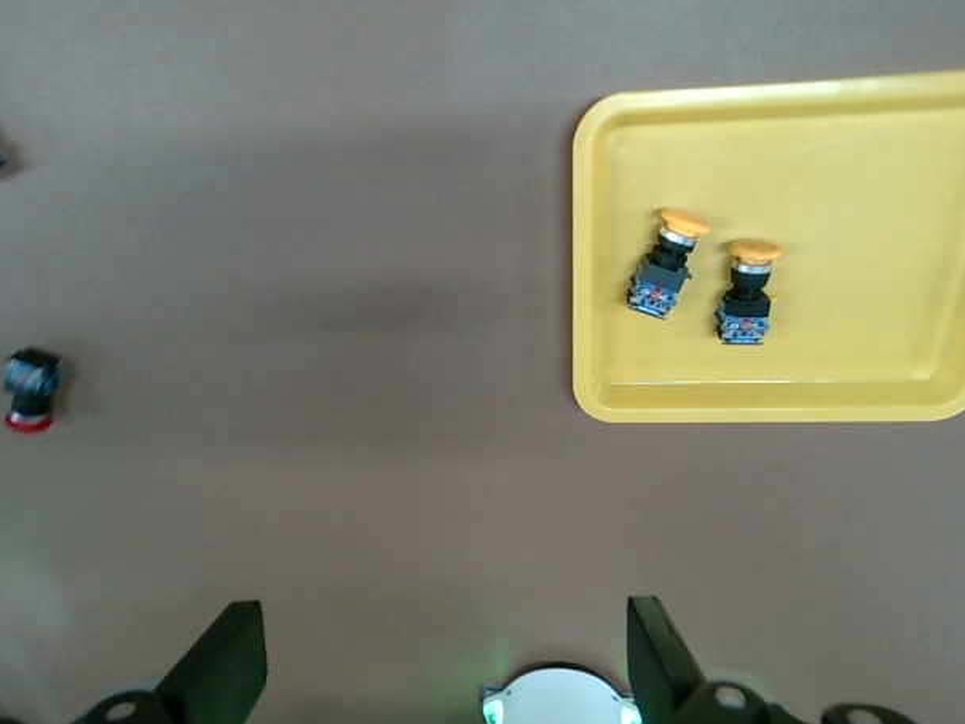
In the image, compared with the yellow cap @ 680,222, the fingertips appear lower.
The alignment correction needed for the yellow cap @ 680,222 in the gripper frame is 15.7 centimetres to the right and 14.5 centimetres up.
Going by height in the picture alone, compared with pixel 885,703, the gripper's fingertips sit higher.
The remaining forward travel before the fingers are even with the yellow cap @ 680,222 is 30.9 centimetres.
